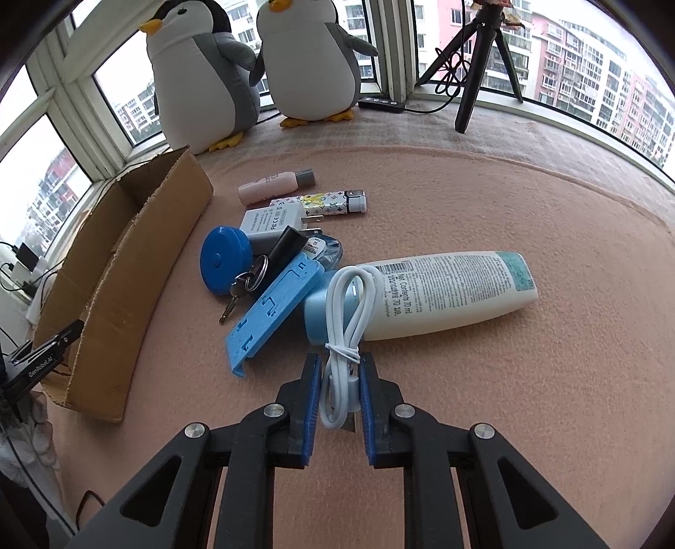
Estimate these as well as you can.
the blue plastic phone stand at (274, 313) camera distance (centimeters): 13.7
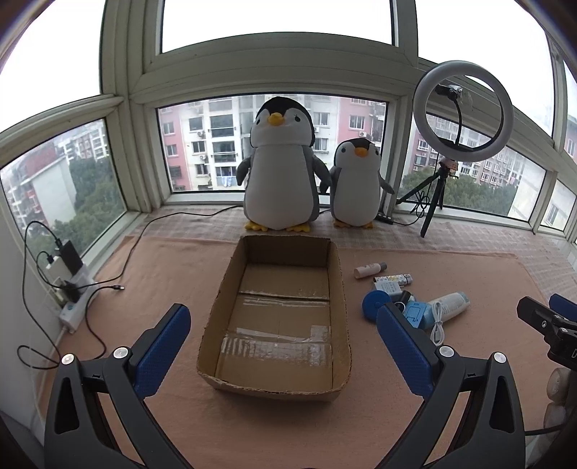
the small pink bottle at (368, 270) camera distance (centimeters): 39.0
